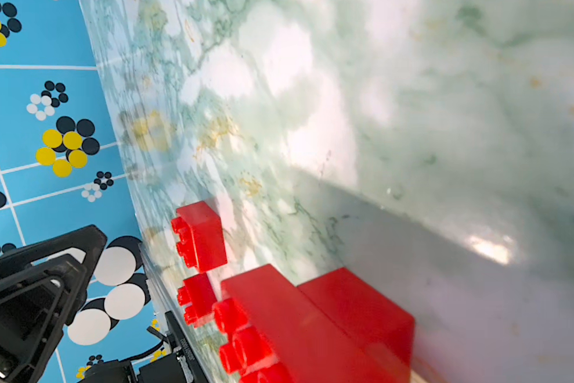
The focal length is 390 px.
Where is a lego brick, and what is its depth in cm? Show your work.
Position in the image: (198, 229)
Edge pixels: (191, 204), (206, 271)
Span in the image = sqrt((206 - 191)**2 + (271 - 204)**2) = 69 px
Actual span ~ 3.9 cm
Distance from the camera = focal length * actual span / span in the image = 390 * 3.9 / 69 = 22.0 cm
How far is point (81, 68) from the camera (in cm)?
59.5
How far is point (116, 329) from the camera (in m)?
0.76
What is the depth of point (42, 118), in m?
0.59
